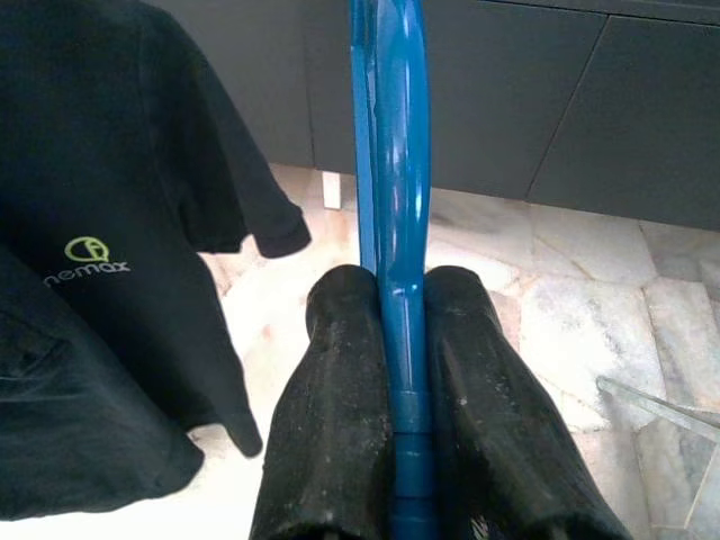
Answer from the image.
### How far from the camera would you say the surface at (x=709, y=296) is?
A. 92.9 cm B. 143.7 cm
A

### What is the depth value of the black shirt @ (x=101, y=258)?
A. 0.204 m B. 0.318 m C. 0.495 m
B

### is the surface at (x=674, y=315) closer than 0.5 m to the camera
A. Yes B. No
B

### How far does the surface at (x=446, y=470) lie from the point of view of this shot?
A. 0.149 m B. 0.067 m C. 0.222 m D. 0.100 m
B

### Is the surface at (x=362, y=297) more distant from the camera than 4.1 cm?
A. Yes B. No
A

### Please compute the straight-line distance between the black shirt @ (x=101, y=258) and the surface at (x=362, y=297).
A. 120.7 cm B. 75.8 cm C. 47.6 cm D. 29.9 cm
D

